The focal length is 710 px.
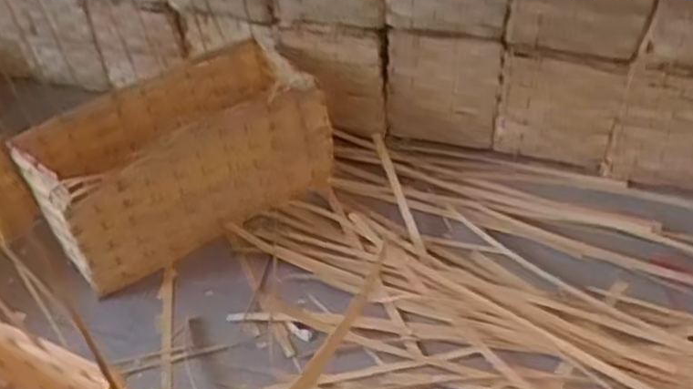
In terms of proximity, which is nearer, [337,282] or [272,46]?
[337,282]

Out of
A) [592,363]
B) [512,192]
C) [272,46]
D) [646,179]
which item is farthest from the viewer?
[272,46]

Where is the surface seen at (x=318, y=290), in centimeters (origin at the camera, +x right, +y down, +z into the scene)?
(-4.2, 14.4, 106.5)

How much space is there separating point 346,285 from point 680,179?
52.0 centimetres

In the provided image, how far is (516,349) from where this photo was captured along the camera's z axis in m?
0.958

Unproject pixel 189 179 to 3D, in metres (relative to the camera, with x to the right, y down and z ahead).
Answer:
(-0.245, -0.023, 1.099)

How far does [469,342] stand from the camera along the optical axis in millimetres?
967

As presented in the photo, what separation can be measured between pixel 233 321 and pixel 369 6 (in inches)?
24.93

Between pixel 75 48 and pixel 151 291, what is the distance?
23.07 inches

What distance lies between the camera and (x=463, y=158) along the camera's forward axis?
1.250 metres

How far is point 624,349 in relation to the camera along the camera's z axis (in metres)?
0.927

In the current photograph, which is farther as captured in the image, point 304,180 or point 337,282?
point 304,180

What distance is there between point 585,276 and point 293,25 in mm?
700

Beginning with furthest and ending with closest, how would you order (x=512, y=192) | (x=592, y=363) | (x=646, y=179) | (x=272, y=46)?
(x=272, y=46)
(x=512, y=192)
(x=646, y=179)
(x=592, y=363)

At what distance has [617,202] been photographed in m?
1.096

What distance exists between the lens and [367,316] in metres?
1.007

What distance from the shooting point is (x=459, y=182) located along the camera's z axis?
1.223 metres

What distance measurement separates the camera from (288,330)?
3.326 ft

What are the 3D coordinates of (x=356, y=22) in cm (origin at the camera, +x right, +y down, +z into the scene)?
(1.9, -31.9, 131.7)

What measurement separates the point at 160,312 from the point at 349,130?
0.471 m

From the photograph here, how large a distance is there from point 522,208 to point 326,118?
374mm

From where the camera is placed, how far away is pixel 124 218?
3.408ft

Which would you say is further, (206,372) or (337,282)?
(337,282)
